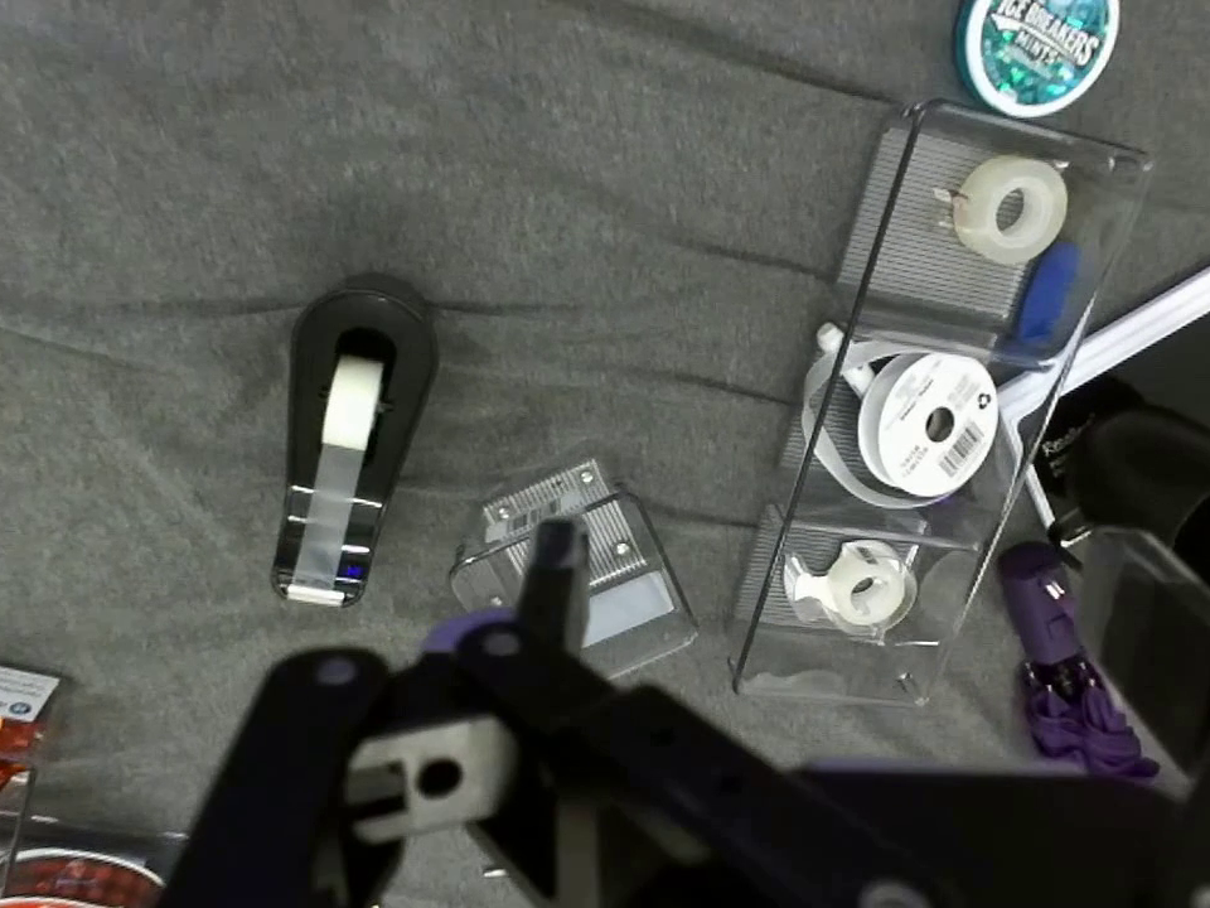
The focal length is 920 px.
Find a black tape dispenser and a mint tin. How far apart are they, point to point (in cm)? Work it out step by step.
Black tape dispenser: pixel (356, 440), depth ≈ 43.4 cm
Mint tin: pixel (1035, 52), depth ≈ 45.6 cm
Difference in the image plane ≈ 37.9 cm
Depth difference = 45.6 - 43.4 = 2.2 cm
Total distance = sqrt(difference in the image plane^2 + depth difference^2) = sqrt(37.9^2 + 2.2^2) = 38.0 cm
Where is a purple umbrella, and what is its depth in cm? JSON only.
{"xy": [1075, 681], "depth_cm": 61.9}
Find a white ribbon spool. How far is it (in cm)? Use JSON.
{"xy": [928, 424], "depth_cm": 53.3}
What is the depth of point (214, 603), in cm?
52.6
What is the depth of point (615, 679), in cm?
59.4
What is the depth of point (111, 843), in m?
0.574
